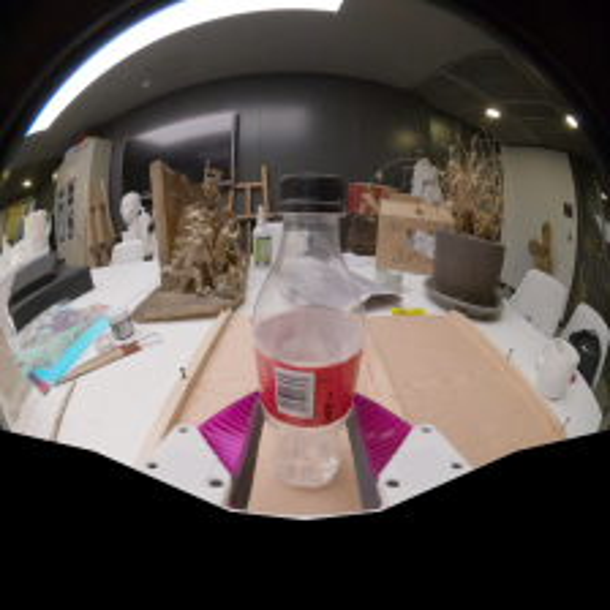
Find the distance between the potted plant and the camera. Roughly 18.2 inches.
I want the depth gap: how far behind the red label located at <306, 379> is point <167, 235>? Roughly 17.1 inches.
